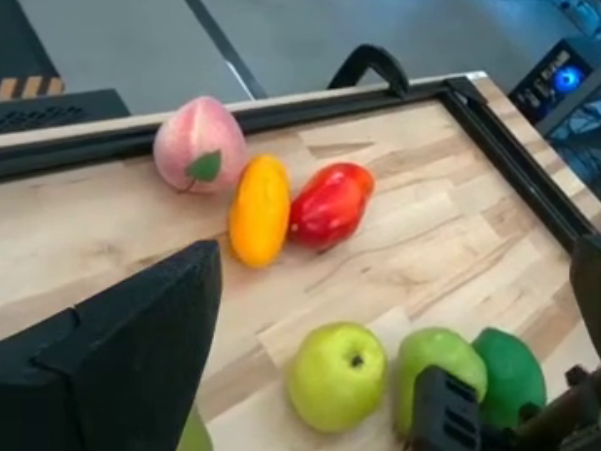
**Question:** If the pale pink peach stays put and the yellow-green apple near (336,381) is nudged sideways toward it, is the yellow-green apple nudged left or right?
A: left
B: right
**Answer:** A

**Question:** For someone being photographed and looking back at this camera, is the pale pink peach on their left or right?
A: right
B: left
**Answer:** A

**Question:** Which of the pale pink peach or the yellow-green apple would a wiper moving upward from the image's bottom border reach sooner?
A: the yellow-green apple
B: the pale pink peach
**Answer:** A

